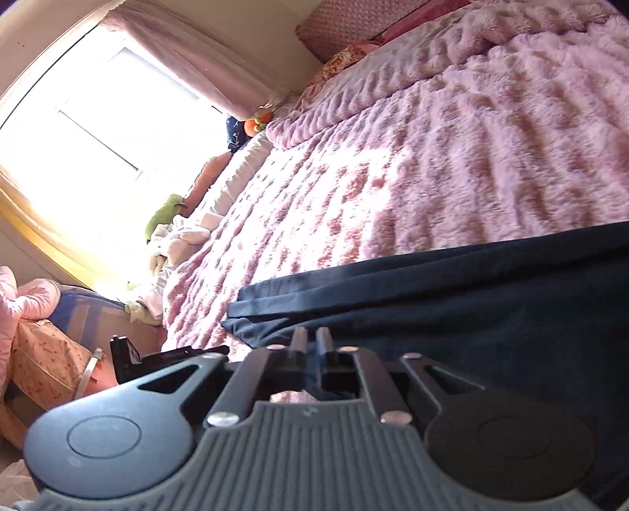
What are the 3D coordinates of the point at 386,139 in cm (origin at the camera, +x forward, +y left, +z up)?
(53.2, -15.1, 24.6)

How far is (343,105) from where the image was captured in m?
0.835

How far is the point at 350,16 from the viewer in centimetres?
140.8

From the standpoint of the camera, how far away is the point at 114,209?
179.0 centimetres

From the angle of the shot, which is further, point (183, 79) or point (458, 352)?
point (183, 79)

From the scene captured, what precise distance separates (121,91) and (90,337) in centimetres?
191.4

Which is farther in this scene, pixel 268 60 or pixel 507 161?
pixel 268 60

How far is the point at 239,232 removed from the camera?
94.9 centimetres

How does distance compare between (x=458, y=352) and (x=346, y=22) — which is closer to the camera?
(x=458, y=352)

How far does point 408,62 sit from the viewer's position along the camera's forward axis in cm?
60.0

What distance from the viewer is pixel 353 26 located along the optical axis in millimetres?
1454

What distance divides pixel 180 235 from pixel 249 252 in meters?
0.738

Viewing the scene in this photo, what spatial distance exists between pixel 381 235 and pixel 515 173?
0.606 ft

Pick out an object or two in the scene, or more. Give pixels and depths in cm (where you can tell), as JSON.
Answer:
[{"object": "bright window", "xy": [98, 118]}, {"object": "pants", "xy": [472, 315], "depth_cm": 20.6}]

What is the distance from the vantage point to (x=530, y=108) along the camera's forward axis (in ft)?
0.815

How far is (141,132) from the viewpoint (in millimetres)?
1848

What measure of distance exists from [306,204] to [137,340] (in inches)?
41.83

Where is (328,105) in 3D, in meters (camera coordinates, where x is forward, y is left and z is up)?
(0.932, -0.064, 0.562)
